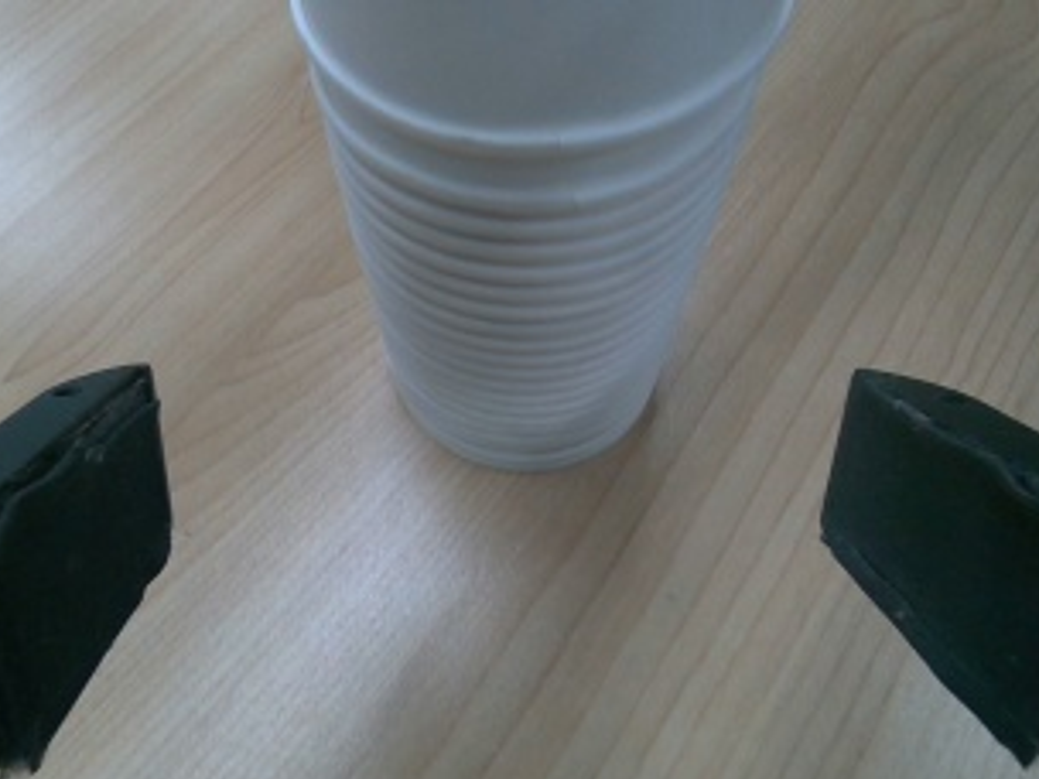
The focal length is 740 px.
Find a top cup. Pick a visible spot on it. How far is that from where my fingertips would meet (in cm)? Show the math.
Where the fingertips would meet: pixel (517, 423), depth ≈ 11.2 cm
Top cup: pixel (497, 76), depth ≈ 9.2 cm
Ahead = object depth - fingertip depth = 9.2 - 11.2 = -2.0 cm
Right of the fingertips ≈ -0.4 cm
Down from the fingertips ≈ -4.4 cm
Straight-line distance = sqrt(ahead^2 + right^2 + down^2) = sqrt((-2.0)^2 + (-0.4)^2 + (-4.4)^2) = 4.8 cm
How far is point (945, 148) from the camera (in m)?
0.227
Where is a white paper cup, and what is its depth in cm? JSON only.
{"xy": [538, 121], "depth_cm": 9.7}
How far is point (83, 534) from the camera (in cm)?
7.6
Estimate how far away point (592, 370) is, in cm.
15.1
